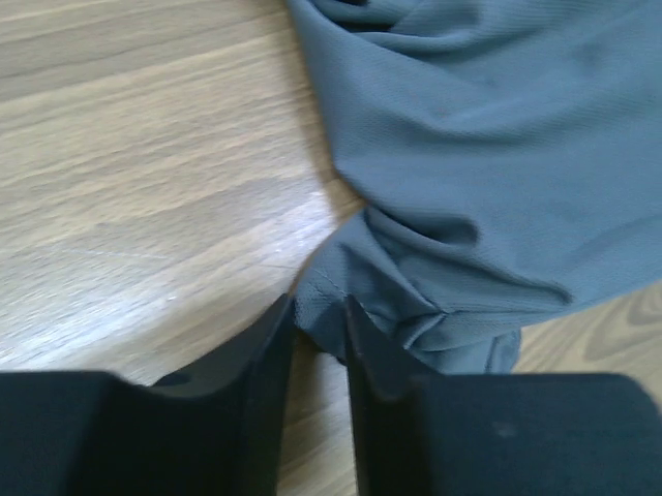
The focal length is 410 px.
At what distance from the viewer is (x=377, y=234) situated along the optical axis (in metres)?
0.17

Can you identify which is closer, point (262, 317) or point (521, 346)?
point (262, 317)

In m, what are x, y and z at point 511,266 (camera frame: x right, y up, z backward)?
(0.073, -0.005, -0.165)

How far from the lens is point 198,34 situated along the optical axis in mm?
163

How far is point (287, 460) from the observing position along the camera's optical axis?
147 millimetres

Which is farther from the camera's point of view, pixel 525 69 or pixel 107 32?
pixel 525 69

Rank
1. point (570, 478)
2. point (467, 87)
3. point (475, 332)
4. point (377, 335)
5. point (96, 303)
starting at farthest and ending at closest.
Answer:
point (467, 87), point (475, 332), point (96, 303), point (377, 335), point (570, 478)

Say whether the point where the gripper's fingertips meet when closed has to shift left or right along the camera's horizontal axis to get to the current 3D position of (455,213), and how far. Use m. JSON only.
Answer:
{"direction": "right", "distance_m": 0.055}

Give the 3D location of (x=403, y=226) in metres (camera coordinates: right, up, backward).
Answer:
(0.028, 0.011, -0.164)

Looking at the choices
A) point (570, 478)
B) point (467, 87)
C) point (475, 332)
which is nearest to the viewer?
point (570, 478)

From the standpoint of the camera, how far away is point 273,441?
0.346ft

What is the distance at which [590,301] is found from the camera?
18.6 centimetres

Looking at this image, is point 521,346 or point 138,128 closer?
point 138,128

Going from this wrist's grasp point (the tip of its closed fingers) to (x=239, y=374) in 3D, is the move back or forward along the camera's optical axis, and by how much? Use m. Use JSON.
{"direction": "back", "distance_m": 0.072}

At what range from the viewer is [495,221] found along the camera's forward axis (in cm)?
17.4

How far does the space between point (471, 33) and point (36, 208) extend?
0.19 metres

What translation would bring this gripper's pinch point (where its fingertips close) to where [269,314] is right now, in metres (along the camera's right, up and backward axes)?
(-0.013, 0.000, 0.027)

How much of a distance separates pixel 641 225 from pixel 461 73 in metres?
0.12

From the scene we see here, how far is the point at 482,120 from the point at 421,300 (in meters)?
0.09

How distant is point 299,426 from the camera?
0.15m

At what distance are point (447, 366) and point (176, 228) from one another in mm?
119

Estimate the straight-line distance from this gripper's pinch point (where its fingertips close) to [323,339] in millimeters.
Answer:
15

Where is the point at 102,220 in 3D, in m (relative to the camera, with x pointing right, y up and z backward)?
(-0.081, 0.011, -0.141)

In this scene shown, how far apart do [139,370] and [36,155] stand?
82 millimetres

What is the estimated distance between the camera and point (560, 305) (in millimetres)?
175

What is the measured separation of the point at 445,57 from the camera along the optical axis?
0.604 feet

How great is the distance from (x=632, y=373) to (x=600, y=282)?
57 mm
